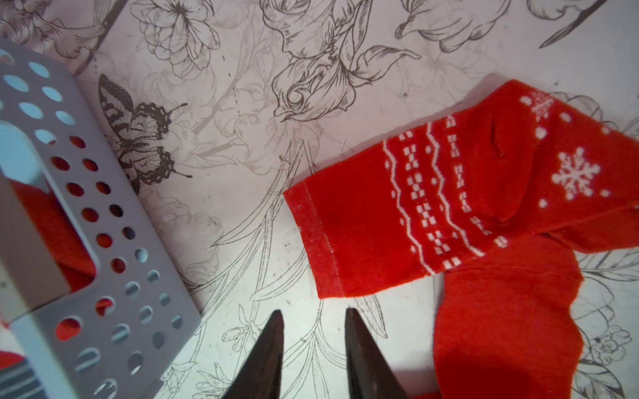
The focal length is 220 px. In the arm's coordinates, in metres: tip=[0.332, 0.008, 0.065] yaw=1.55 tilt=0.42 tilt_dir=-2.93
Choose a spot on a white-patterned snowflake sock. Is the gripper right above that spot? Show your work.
White-patterned snowflake sock: at (450, 200)
Where the gripper would land: (322, 279)
Offset right in the image ≈ 0.076 m
Offset up in the image ≈ 0.047 m
Image right, in the arm's axes = (cos(yaw), sin(yaw)) = (cos(1.55), sin(1.55)) = (0.021, 1.000)
Image up, in the arm's axes = (-sin(yaw), cos(yaw)) = (-1.000, 0.021)
Move = offset right × image right + offset up × image up = 0.076 × (0.021, 1.000) + 0.047 × (-1.000, 0.021) = (-0.045, 0.077) m
Target = tip + move = (0.332, 0.008) + (-0.045, 0.077) = (0.287, 0.085) m
Length of the move = √((-0.045)² + 0.077²) = 0.089 m
Lined up (within 0.02 m)? 0.089 ≥ 0.02, so no
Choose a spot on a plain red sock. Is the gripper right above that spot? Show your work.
Plain red sock: at (501, 328)
Where the gripper would land: (322, 279)
Offset right in the image ≈ 0.112 m
Offset up in the image ≈ -0.028 m
Image right, in the arm's axes = (cos(yaw), sin(yaw)) = (cos(1.55), sin(1.55)) = (0.021, 1.000)
Image up, in the arm's axes = (-sin(yaw), cos(yaw)) = (-1.000, 0.021)
Move = offset right × image right + offset up × image up = 0.112 × (0.021, 1.000) + (-0.028) × (-1.000, 0.021) = (0.030, 0.111) m
Target = tip + move = (0.332, 0.008) + (0.030, 0.111) = (0.362, 0.119) m
Length of the move = √(0.030² + 0.111²) = 0.115 m
Lined up (within 0.02 m)? 0.115 ≥ 0.02, so no
